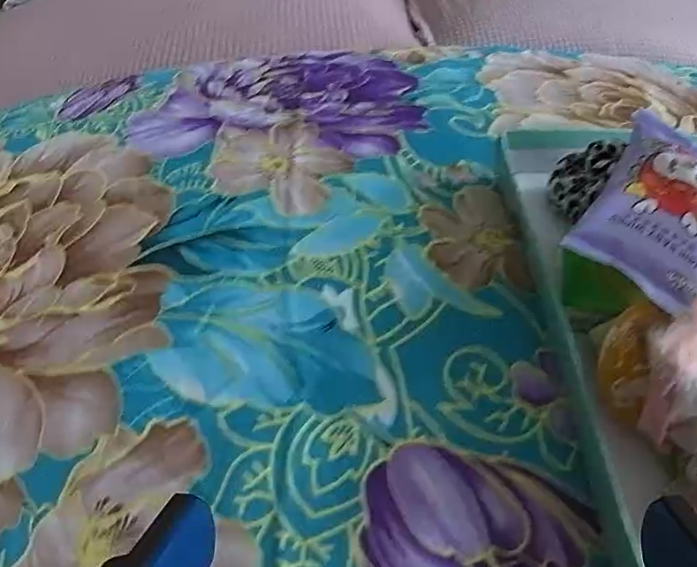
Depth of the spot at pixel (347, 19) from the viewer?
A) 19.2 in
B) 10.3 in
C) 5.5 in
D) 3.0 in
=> A
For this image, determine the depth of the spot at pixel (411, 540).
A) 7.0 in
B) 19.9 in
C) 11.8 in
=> A
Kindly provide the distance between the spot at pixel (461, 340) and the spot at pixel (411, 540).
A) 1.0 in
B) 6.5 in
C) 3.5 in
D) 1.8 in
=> C
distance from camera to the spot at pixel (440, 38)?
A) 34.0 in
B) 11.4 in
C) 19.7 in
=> C
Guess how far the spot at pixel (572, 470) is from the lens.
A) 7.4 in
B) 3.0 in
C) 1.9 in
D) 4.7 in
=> A
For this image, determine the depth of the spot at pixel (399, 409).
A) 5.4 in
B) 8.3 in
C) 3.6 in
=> B
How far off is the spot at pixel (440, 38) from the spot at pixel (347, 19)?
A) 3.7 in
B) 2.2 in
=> A
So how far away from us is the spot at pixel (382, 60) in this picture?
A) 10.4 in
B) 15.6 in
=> B
